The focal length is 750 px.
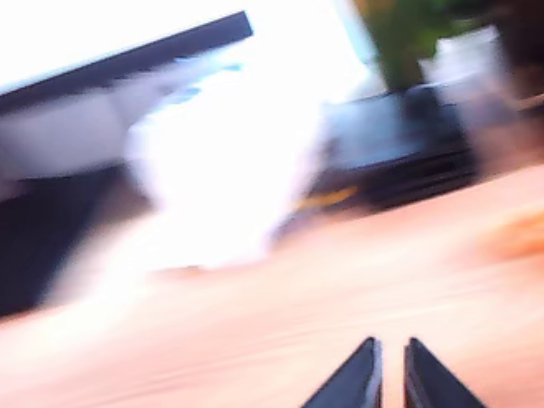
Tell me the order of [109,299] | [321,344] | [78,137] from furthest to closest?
[78,137], [109,299], [321,344]

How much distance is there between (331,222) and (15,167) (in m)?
0.326

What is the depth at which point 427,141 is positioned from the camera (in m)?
0.423

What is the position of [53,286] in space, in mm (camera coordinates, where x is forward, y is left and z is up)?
(493, 133, -51)

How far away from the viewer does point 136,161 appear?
0.563 metres

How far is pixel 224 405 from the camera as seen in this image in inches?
13.45

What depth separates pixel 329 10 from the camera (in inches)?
19.98

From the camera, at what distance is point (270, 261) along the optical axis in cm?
42.5

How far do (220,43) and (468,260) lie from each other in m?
0.181

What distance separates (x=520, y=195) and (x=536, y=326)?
10.2cm

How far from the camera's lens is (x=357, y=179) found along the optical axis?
42.3cm

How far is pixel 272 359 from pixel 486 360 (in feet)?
0.341

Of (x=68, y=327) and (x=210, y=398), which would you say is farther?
(x=68, y=327)

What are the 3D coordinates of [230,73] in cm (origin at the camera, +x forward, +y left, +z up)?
(55.6, 2.9, 9.5)

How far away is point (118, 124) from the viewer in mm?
645

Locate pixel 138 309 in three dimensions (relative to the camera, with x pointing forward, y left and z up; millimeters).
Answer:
(437, 74, -59)

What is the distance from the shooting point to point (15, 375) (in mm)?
430

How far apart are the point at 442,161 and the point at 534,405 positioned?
0.173 m

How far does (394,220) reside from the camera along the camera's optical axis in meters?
0.411

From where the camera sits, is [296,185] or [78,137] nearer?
[296,185]

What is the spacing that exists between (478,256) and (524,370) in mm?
80

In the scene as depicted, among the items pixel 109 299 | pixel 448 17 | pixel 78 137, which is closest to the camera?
pixel 448 17

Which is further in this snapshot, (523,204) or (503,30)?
(503,30)
